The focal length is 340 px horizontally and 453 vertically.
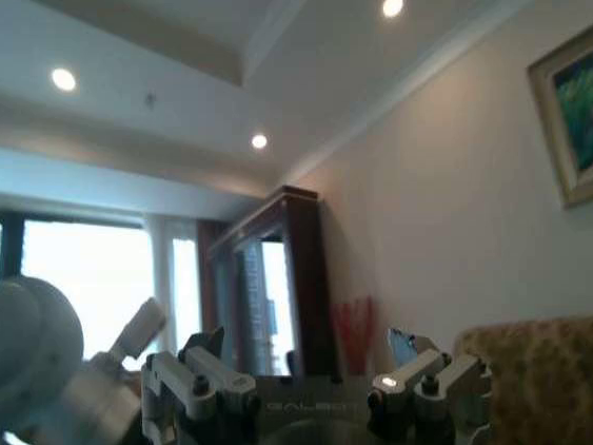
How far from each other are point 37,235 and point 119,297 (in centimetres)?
92.7

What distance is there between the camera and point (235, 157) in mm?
3465

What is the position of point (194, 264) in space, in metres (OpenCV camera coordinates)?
(-1.297, 0.396, 4.313)

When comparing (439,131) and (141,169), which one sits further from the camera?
(141,169)

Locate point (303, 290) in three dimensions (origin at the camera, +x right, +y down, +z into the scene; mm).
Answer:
(63, 430, 2899)

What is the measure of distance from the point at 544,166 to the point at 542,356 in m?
0.802

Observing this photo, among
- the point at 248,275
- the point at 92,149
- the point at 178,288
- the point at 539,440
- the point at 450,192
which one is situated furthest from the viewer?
the point at 178,288

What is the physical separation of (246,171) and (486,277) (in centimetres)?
245.5

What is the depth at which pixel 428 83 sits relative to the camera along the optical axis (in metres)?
2.523

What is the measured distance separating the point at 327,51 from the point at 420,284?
1.395m

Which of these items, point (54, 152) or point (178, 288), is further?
point (178, 288)

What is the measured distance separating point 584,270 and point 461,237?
0.623 meters

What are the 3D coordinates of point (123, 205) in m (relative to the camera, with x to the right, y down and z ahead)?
(-1.777, -0.134, 3.460)

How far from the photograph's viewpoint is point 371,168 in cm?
286.9

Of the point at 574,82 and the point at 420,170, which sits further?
the point at 420,170

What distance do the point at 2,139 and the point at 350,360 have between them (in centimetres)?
275.6

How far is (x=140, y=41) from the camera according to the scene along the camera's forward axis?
2088 mm

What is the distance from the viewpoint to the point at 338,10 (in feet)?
7.019

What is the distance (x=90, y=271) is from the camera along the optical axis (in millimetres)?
3625

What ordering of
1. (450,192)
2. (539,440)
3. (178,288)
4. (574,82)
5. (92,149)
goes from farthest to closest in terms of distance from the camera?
(178,288)
(92,149)
(450,192)
(574,82)
(539,440)

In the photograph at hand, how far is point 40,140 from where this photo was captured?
96.83 inches

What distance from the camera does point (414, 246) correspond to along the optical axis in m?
2.506

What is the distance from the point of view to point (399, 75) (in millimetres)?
2679
